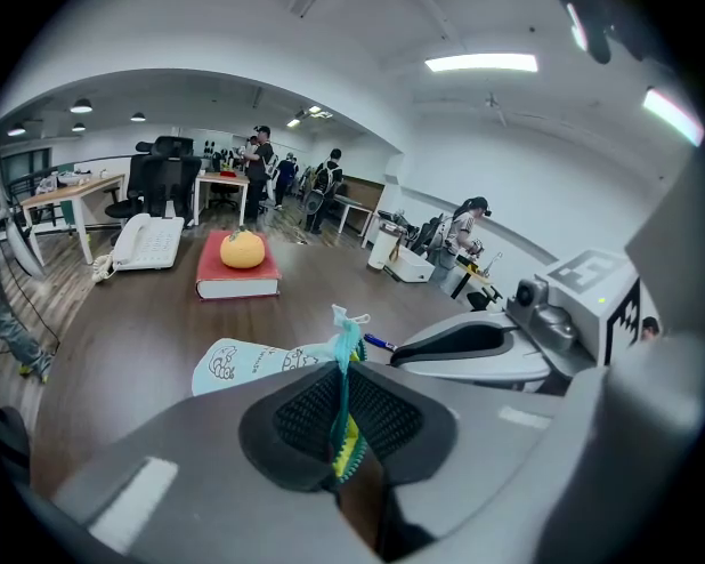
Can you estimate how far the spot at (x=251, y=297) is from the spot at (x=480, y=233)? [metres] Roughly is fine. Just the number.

3.09

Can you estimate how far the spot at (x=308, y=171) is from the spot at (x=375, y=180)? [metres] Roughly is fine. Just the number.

2.42

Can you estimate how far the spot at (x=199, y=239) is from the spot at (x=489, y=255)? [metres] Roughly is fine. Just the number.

3.18

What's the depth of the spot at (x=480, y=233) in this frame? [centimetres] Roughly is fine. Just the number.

231

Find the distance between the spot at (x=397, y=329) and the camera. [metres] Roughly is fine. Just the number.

0.43

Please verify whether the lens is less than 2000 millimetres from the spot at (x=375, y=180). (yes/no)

no

